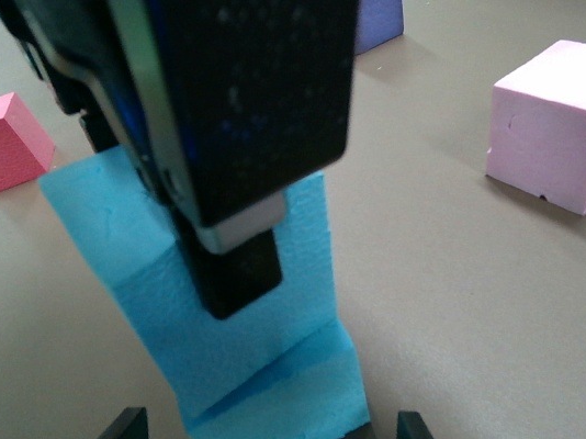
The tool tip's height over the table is 28 mm.
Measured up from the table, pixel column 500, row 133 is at 30 mm.
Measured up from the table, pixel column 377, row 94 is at 0 mm.
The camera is 183 mm above the table.
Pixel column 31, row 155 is 23 mm above the table.
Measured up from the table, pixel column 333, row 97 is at 148 mm.
